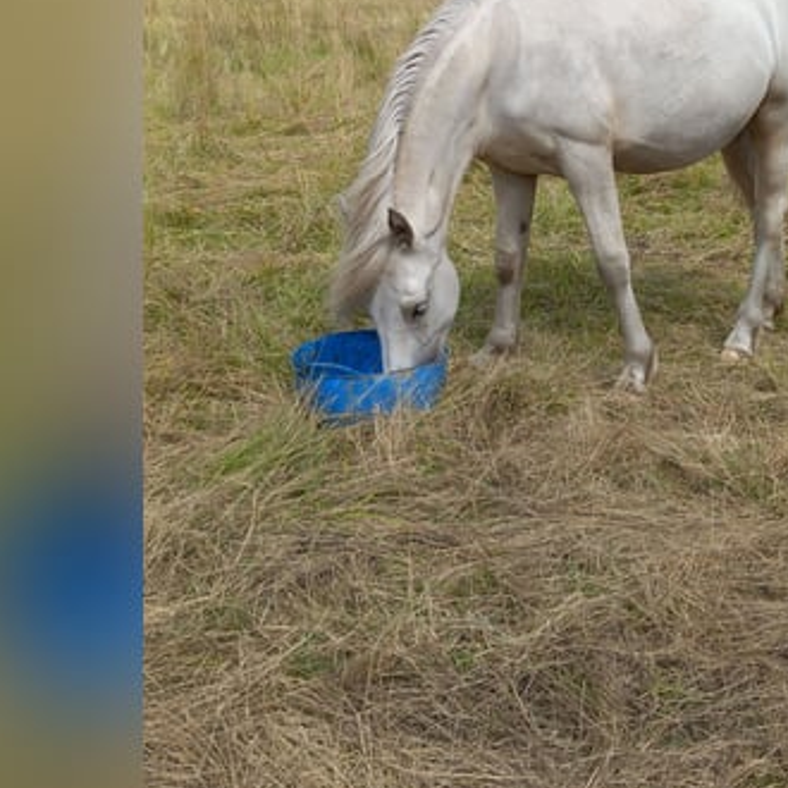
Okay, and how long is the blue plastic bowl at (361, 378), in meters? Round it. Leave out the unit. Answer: 0.4
